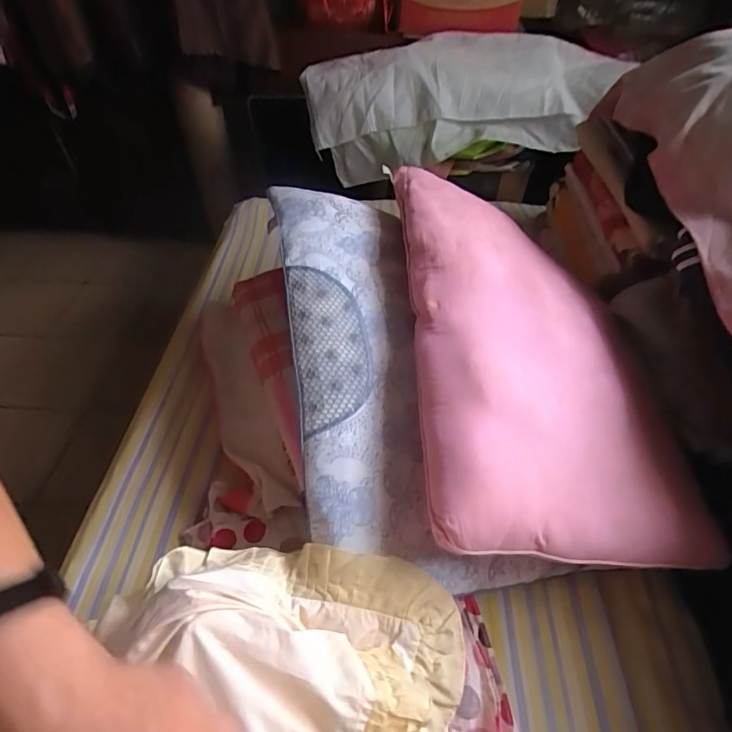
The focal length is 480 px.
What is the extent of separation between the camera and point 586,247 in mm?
889

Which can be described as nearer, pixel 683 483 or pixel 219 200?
pixel 683 483

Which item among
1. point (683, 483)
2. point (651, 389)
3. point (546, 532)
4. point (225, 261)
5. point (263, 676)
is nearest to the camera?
point (263, 676)

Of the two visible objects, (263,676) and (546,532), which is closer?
(263,676)

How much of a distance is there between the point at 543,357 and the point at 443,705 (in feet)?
1.265

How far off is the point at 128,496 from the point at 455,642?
0.529 m

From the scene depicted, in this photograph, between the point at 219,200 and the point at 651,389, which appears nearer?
the point at 651,389

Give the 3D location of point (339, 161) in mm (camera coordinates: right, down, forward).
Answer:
(-68, -517, 1210)

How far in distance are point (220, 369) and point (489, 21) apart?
117.0cm

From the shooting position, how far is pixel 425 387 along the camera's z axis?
22.11 inches

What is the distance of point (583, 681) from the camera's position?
0.556 metres

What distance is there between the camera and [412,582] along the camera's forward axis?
0.511 m

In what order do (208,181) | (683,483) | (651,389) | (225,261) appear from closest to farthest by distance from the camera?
(683,483)
(651,389)
(225,261)
(208,181)

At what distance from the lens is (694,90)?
2.352 feet

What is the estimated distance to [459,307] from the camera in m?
0.619

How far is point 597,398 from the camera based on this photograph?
59.4cm

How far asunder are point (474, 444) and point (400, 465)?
105 millimetres

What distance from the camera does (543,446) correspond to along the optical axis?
0.521m

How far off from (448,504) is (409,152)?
0.958 m

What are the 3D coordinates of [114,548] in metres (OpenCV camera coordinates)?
(-0.362, 0.263, 0.682)

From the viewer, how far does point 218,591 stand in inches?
16.57

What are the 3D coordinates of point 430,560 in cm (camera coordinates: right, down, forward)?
(7.2, 21.6, 52.7)

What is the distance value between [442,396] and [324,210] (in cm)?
38.4
